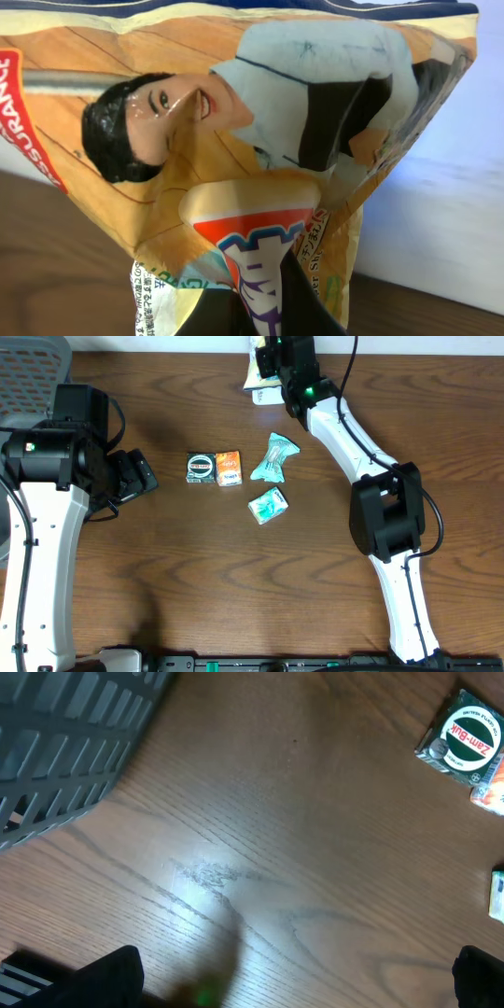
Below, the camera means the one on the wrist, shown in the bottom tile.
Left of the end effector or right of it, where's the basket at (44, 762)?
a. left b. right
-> a
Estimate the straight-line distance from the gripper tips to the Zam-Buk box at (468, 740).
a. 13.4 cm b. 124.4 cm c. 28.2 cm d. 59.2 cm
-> c
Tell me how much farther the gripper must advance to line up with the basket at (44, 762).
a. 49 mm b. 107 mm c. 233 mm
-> b
